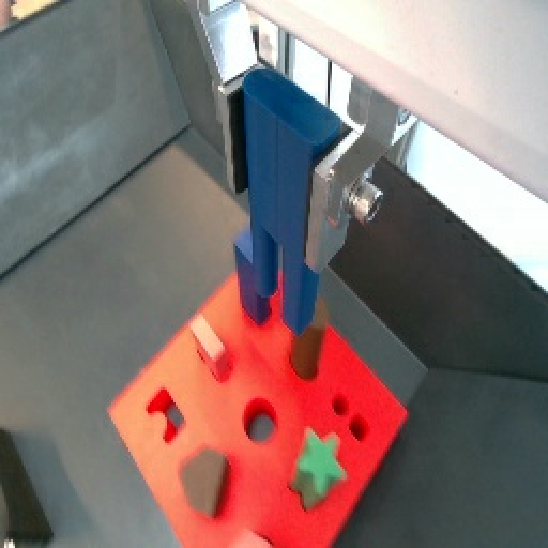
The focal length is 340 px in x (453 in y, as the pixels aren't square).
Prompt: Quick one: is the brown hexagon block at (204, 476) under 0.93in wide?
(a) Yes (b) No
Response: b

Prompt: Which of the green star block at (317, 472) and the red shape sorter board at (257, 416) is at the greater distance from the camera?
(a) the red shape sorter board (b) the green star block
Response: a

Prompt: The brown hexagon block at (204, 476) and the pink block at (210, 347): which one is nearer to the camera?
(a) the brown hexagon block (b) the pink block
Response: a

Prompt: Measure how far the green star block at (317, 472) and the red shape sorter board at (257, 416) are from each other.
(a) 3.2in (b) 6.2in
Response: b

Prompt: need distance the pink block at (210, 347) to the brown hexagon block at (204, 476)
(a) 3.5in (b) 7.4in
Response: a

